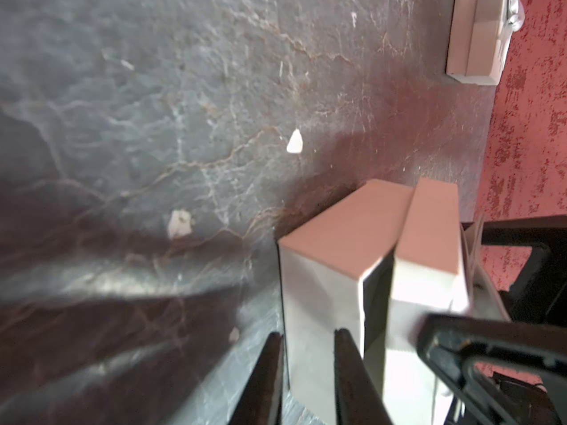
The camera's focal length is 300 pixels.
> How far ahead, along the approach direction, is the bow @ (516, 20) from the gripper fingers, in centimetres?
21.9
> For the bow @ (516, 20), what's the left/right correction for the gripper, in centimetres? Use signs: + is right.
17.4
